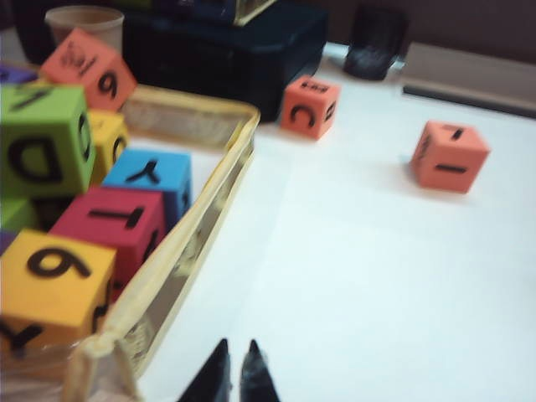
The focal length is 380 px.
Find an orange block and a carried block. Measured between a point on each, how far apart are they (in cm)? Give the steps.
Orange block: at (85, 62), depth ≈ 34.7 cm
Carried block: at (450, 152), depth ≈ 36.5 cm
Difference across the image ≈ 35.0 cm
Depth difference = 36.5 - 34.7 = 1.8 cm
Distance = sqrt(difference across the image^2 + depth difference^2) = sqrt(35.0^2 + 1.8^2) = 35.0 cm
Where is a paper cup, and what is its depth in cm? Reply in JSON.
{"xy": [101, 23], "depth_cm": 42.3}
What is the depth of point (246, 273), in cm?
27.4
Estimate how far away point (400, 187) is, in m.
0.388
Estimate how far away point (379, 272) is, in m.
0.289
